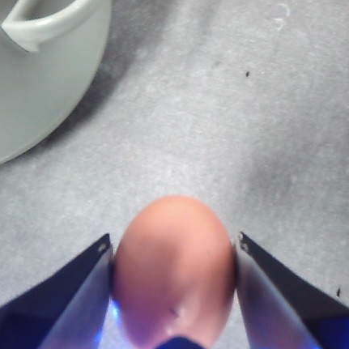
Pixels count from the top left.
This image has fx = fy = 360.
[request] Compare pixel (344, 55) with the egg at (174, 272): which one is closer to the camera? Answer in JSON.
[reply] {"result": "egg at (174, 272)"}
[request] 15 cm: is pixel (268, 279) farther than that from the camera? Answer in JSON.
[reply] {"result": false}
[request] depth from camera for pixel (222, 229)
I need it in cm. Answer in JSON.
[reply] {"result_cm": 13.6}
